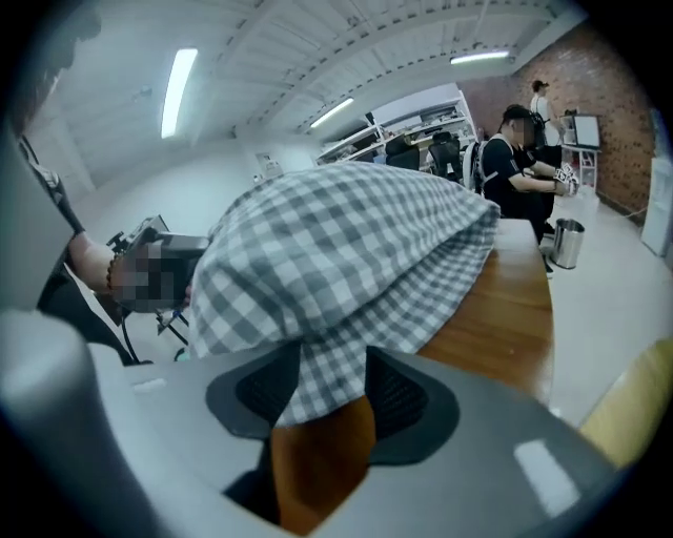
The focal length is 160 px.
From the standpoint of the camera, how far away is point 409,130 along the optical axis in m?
2.520

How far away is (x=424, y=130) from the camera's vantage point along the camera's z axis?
2.391 meters

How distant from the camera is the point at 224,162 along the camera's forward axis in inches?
84.45

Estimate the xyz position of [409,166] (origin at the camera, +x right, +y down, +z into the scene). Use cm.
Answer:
(61.9, -89.0, 126.7)

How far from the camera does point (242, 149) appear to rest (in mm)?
2354

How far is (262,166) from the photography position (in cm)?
262.1

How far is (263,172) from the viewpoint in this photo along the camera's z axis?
2635 mm

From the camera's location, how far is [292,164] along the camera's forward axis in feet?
10.263

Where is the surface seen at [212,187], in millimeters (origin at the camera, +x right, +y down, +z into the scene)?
(-2034, -1239, 2040)

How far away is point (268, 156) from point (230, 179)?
971 millimetres

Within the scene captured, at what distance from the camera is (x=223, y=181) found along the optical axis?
2156 millimetres

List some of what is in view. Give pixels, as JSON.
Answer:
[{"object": "seated person", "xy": [515, 167]}, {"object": "metal bin", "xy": [568, 243]}, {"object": "pillowcase", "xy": [330, 368]}]
